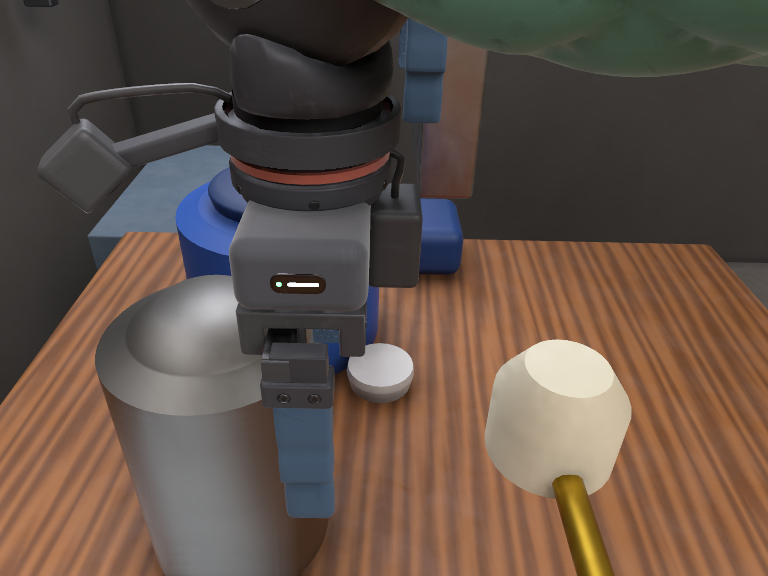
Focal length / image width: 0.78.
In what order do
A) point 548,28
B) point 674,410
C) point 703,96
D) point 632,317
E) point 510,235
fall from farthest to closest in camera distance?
point 510,235
point 703,96
point 632,317
point 674,410
point 548,28

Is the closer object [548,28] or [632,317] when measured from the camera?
[548,28]

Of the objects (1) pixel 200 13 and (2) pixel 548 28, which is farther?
(1) pixel 200 13

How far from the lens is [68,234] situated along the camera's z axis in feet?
5.307

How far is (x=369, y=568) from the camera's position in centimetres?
52.9

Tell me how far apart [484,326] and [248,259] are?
2.132ft

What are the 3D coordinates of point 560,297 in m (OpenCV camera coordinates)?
(0.259, 0.014, 0.884)

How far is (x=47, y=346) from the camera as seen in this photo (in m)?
0.763

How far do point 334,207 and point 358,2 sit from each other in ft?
0.230

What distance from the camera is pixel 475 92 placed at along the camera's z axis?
0.989 m

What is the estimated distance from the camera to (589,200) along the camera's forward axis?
7.218 ft

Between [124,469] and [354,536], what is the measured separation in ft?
0.807

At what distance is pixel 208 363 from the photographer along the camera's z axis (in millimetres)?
393

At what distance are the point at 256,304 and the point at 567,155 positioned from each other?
2065 mm

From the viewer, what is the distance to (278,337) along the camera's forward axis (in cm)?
21.9

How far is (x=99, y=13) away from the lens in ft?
5.805

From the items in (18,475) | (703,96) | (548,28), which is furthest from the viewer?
(703,96)

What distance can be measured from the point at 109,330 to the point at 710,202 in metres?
2.276

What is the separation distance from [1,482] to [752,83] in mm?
2260

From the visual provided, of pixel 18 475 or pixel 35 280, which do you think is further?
pixel 35 280

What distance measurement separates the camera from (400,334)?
80.2cm

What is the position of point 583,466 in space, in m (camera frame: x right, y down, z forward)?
(0.125, 0.112, 0.377)

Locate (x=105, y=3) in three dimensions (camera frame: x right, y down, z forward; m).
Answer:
(-0.835, -0.853, 1.807)
